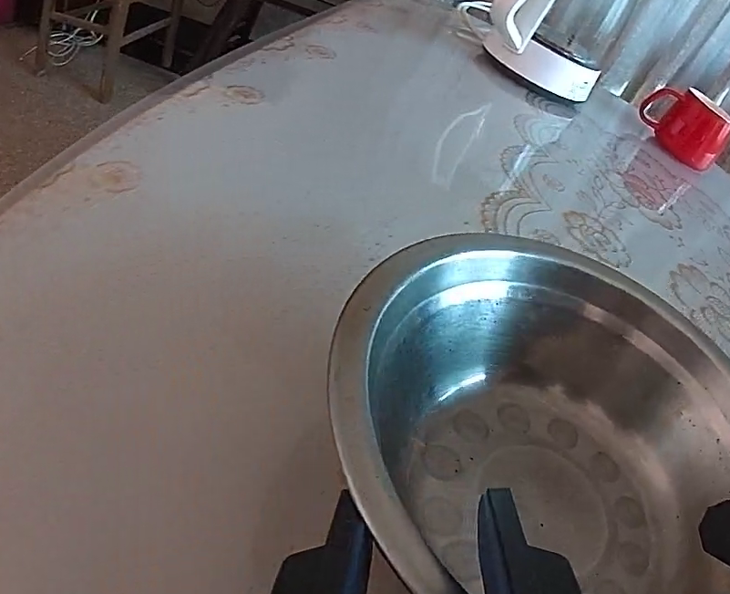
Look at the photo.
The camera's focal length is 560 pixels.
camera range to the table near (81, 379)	17.0 cm
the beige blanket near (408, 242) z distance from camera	no beige blanket in view
